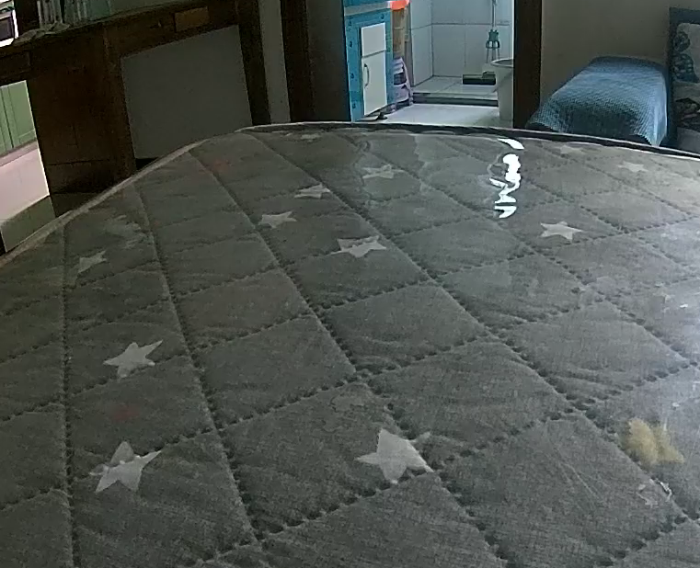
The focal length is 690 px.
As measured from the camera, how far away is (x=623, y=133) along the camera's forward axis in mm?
1105

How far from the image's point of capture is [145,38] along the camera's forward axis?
177.8 cm

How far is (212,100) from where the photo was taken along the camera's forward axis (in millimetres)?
2408

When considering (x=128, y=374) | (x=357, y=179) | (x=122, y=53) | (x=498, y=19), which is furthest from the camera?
(x=498, y=19)

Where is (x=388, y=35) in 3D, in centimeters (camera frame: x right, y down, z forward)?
(15.8, -130.3, 341.3)

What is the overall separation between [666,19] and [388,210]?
1.726 m

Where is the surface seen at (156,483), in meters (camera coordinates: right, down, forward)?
(-0.059, 0.057, 0.193)

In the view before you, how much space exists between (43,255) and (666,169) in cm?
39.8

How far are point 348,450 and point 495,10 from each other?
13.114 ft

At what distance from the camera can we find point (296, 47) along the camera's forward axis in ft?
7.438

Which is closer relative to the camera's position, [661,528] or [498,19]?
[661,528]

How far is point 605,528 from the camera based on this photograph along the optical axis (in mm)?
159

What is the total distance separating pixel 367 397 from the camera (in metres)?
0.222

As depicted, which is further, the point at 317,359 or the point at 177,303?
the point at 177,303

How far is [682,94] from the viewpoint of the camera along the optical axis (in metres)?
1.519

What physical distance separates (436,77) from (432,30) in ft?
1.004

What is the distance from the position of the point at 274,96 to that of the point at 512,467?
2.331 m

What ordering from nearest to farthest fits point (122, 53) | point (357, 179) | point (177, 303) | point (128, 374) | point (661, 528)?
point (661, 528) < point (128, 374) < point (177, 303) < point (357, 179) < point (122, 53)

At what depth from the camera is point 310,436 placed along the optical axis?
0.206 m

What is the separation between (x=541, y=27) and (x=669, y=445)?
6.335 feet

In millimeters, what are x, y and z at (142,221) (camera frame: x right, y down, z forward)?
(-128, -41, 407)

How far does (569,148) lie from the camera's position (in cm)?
46.8

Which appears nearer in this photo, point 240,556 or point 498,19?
point 240,556
